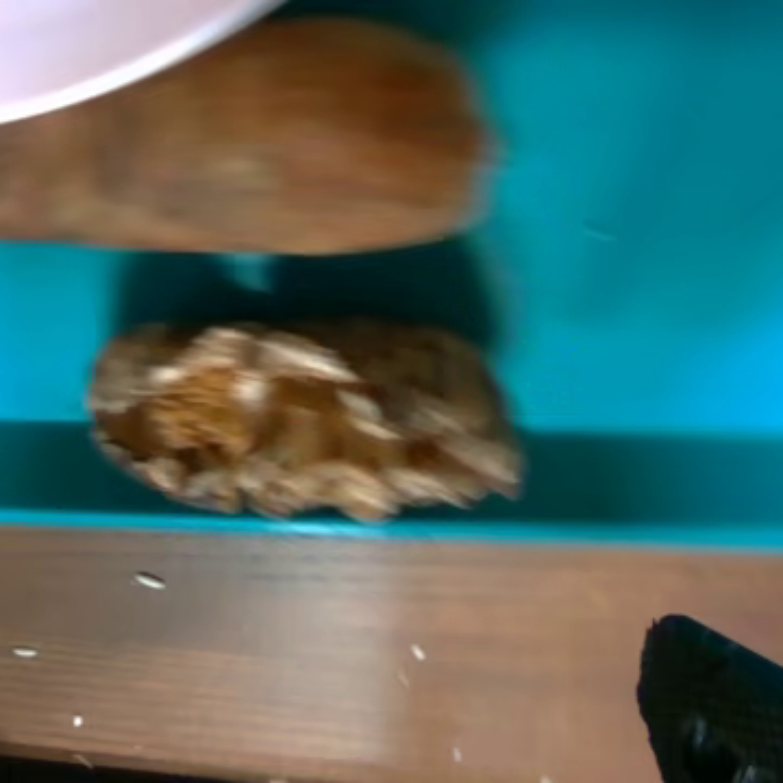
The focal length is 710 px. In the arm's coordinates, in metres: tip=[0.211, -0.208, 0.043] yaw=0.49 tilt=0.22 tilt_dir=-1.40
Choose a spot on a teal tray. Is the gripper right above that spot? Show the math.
Teal tray: pixel (723, 281)
Where the gripper would land: (311, 513)
Error right in the picture: about 0.063 m
Error up in the picture: about 0.032 m
Picture right, in the arm's axes = (cos(yaw), sin(yaw)) = (cos(0.49), sin(0.49)) = (0.882, 0.471)
Picture up, in the arm's axes = (-sin(yaw), cos(yaw)) = (-0.471, 0.882)
Move = error right * picture right + error up * picture up = 0.063 * (0.882, 0.471) + 0.032 * (-0.471, 0.882) = (0.040, 0.058) m
Target = tip + move = (0.211, -0.208) + (0.040, 0.058) = (0.251, -0.150) m
Length of the move = sqrt(0.040^2 + 0.058^2) = 0.070 m
Lined up (within 0.02 m)? 0.070 >= 0.02, so no
